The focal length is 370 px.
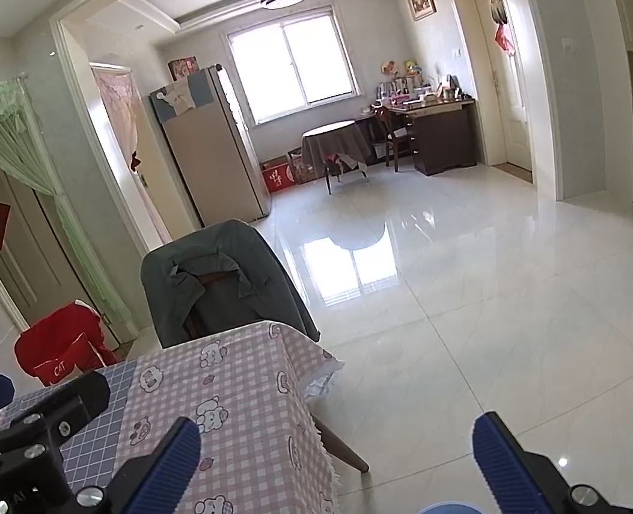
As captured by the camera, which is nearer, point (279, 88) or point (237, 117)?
point (237, 117)

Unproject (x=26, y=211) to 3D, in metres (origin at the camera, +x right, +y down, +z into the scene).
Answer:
(-2.003, -0.419, 1.983)

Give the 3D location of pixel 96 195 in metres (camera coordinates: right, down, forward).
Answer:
(-1.495, -0.476, 2.196)

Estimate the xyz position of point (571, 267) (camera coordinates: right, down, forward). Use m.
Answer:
(1.445, -0.001, 1.750)

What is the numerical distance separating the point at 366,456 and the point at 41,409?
4.188 feet

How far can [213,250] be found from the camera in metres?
1.322

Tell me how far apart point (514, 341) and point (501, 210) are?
5.035 ft

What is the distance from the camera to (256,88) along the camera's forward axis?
4717 mm

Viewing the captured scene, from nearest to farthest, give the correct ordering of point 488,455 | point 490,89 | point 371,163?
point 488,455 → point 490,89 → point 371,163

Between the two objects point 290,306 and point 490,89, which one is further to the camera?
point 490,89

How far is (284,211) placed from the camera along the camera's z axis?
4.143 m

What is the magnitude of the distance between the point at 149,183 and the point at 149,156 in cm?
27.0

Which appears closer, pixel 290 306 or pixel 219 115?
pixel 290 306

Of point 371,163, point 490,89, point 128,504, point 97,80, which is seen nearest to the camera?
point 128,504

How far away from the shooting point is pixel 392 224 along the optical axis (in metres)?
2.935

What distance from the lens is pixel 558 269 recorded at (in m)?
1.779

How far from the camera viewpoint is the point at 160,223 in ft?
9.129

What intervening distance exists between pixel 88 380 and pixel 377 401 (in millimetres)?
1409

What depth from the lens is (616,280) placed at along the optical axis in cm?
152.5

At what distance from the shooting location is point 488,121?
3.489 meters

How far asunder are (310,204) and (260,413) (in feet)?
11.797

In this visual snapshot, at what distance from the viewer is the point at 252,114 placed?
483.2cm

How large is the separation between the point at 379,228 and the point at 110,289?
6.958 ft
